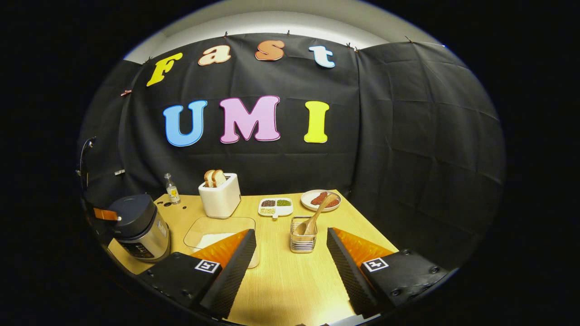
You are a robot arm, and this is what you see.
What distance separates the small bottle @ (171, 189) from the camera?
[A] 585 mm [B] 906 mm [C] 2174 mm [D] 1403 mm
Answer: A
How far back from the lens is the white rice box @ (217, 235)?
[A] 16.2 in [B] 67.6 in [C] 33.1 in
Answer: A
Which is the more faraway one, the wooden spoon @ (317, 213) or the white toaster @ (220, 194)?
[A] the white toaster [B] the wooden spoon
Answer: A
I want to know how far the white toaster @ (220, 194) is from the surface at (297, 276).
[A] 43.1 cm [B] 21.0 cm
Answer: A
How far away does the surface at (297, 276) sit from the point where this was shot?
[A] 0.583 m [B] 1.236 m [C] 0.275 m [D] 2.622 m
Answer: C
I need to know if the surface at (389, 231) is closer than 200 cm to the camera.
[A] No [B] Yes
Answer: B
